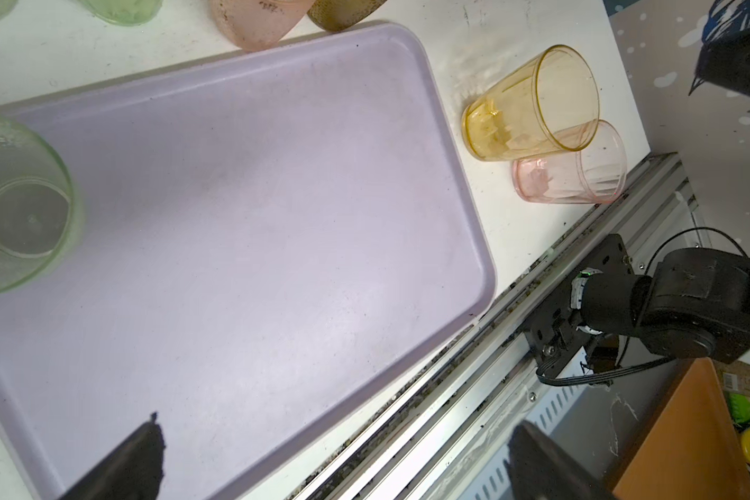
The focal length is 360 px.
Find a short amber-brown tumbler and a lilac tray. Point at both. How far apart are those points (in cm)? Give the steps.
Short amber-brown tumbler: at (349, 3), depth ≈ 25.7 cm
Lilac tray: at (279, 261), depth ≈ 27.8 cm
Gap across the image ≈ 18.3 cm
Depth gap = 27.8 - 25.7 = 2.1 cm
Total distance = √(gap across the image² + depth gap²) = √(18.3² + 2.1²) = 18.4 cm
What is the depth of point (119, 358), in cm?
23.1
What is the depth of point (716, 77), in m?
0.17
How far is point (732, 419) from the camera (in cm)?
55.5
